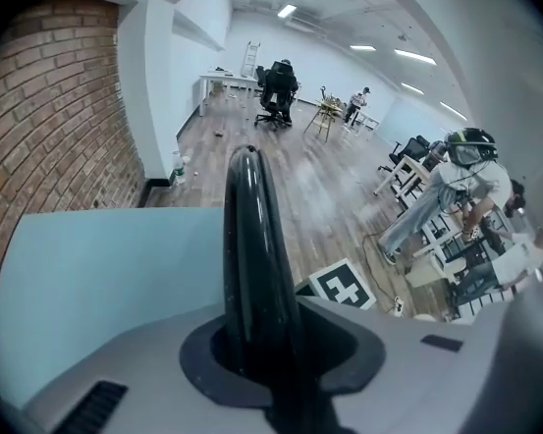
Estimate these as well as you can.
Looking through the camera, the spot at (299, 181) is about 1773 millimeters away.
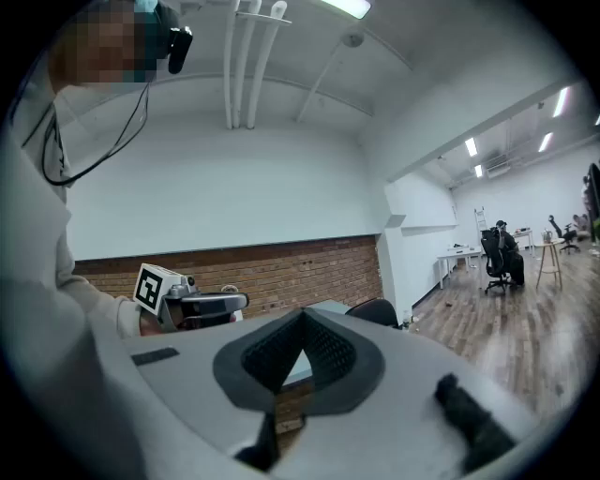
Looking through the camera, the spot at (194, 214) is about 1020 millimeters away.
